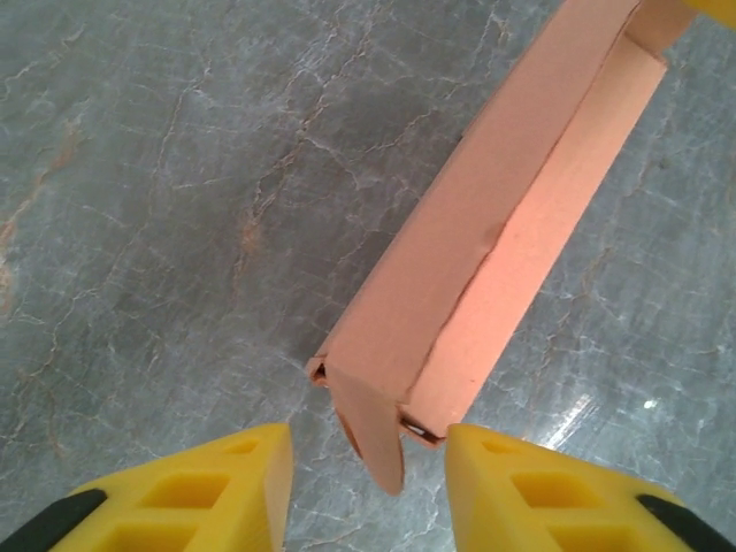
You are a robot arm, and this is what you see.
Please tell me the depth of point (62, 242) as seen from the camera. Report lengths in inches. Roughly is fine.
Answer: 8 in
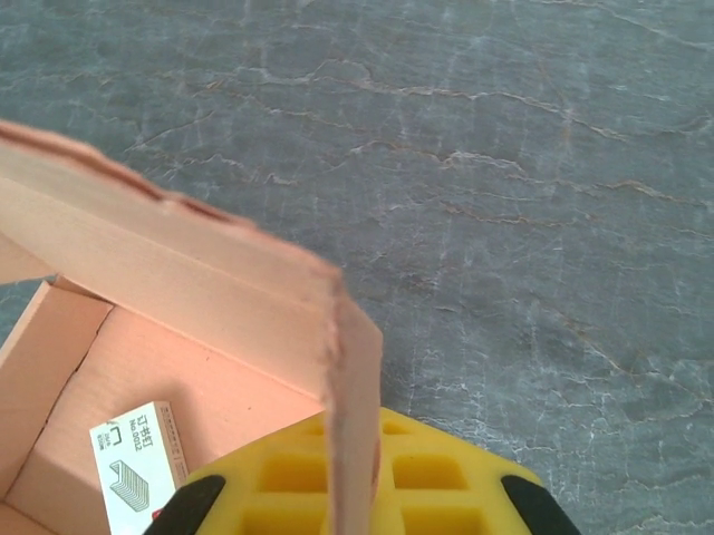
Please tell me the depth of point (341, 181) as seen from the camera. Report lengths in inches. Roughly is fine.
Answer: 9 in
